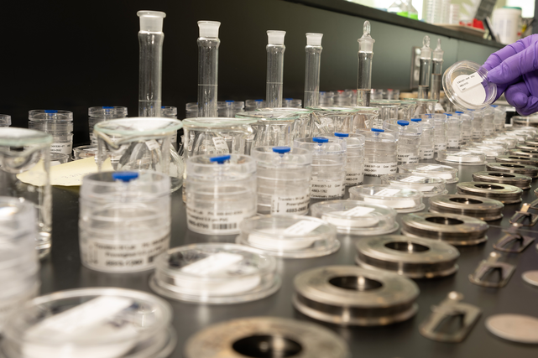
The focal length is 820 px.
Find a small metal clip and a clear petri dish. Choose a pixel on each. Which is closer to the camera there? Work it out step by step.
Small metal clip: at (449, 316), depth ≈ 33.0 cm
Clear petri dish: at (86, 336), depth ≈ 28.1 cm
Compare the depths: 28.1 < 33.0
Closer to the camera: clear petri dish
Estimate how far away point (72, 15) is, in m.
0.680
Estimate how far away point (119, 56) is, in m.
0.739
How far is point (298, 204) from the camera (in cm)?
47.4
